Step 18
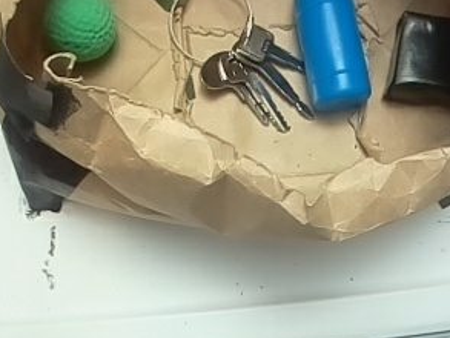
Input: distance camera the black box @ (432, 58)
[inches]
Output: 11.4 inches.
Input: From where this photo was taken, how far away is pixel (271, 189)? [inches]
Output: 7.0 inches.
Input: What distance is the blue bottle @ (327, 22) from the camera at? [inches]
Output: 11.5 inches.
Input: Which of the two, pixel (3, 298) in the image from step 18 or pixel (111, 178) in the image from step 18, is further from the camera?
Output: Pixel (3, 298) in the image from step 18.
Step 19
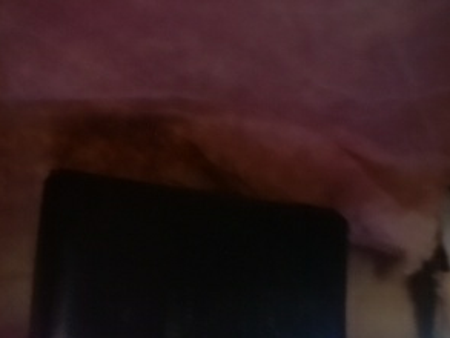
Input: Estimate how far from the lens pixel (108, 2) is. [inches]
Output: 2.8 inches.
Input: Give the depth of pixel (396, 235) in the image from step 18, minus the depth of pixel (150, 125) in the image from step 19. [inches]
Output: 8.0 inches.
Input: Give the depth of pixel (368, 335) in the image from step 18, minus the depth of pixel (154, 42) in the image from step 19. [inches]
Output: 8.1 inches.
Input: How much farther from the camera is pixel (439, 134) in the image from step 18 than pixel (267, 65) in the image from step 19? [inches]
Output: 8.9 inches.
